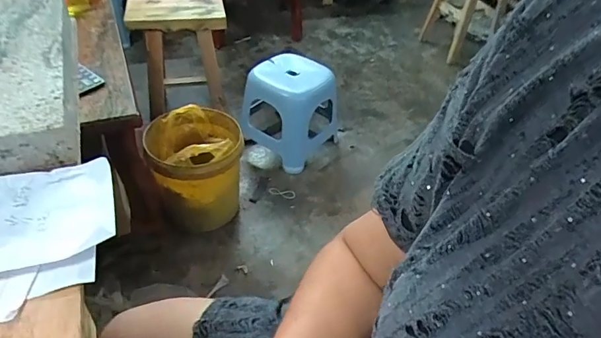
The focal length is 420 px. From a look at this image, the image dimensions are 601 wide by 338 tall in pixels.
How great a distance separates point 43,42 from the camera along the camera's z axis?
566 mm

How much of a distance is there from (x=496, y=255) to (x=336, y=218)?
1.178m

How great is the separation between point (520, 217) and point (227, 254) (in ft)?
3.803

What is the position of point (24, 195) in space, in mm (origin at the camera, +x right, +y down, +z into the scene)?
(-278, 26, 428)

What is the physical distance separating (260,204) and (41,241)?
1021 millimetres

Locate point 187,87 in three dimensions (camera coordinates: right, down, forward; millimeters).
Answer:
(-444, -320, 1662)

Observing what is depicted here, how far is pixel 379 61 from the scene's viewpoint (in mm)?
2269

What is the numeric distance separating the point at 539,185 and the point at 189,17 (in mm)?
1397

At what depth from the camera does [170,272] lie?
122.0 cm

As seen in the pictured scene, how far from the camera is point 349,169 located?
5.127 ft

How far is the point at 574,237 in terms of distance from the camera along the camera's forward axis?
17.8 cm

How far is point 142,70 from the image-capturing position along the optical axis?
2089 millimetres

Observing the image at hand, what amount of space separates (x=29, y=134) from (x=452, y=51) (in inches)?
85.25

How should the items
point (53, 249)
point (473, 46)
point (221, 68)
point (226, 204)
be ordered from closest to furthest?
point (53, 249)
point (226, 204)
point (221, 68)
point (473, 46)

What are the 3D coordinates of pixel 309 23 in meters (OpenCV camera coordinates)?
(0.050, -0.822, 2.393)

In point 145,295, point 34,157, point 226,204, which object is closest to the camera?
point 34,157

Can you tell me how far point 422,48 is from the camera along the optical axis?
7.924ft

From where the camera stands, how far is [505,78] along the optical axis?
22.5 cm

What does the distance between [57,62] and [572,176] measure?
565 millimetres

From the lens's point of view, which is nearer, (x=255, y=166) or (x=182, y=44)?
(x=255, y=166)

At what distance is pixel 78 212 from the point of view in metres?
0.420

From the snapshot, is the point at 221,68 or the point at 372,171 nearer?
the point at 372,171

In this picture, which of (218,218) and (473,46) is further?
(473,46)
